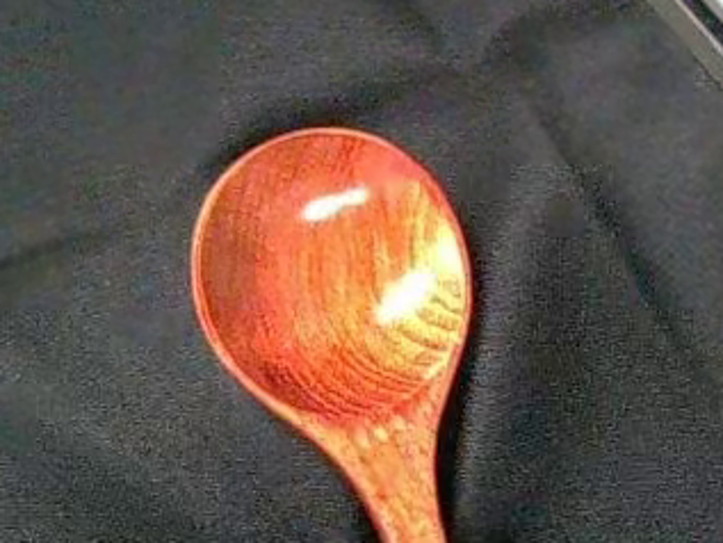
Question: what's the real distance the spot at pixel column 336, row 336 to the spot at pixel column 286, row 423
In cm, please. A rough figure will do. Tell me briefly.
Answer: Looks like 2 centimetres.

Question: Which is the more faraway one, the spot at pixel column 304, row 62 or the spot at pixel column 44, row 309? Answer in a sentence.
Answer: It's the spot at pixel column 304, row 62.

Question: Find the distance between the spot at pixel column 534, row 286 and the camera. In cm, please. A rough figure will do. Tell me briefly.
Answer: About 22 centimetres.

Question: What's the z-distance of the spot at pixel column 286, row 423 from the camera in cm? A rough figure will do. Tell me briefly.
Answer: 20 centimetres or so.

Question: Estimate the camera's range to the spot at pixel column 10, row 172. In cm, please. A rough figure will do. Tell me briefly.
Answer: Roughly 23 centimetres from the viewpoint.

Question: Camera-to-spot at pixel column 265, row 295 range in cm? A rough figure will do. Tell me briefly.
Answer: Approximately 21 centimetres.

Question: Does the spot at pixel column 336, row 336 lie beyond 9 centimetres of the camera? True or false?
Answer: True

